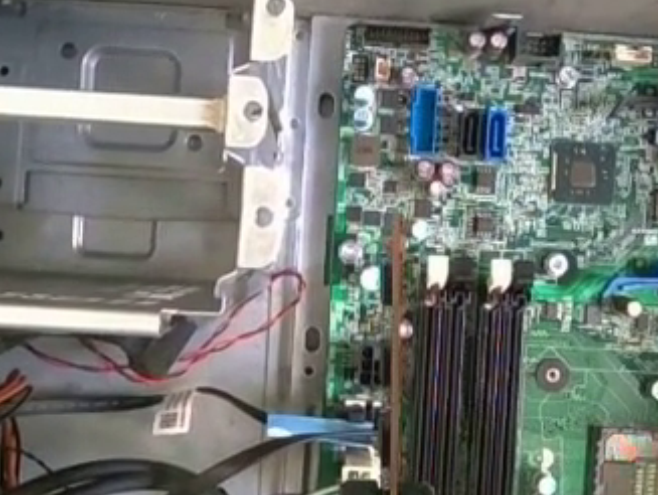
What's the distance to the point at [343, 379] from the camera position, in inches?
11.0 inches
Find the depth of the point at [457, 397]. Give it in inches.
10.8 inches
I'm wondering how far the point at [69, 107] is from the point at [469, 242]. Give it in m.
0.171 meters
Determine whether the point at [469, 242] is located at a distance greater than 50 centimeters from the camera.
nope
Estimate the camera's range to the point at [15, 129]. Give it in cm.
29.1 centimeters
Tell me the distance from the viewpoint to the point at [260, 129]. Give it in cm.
13.6 centimeters
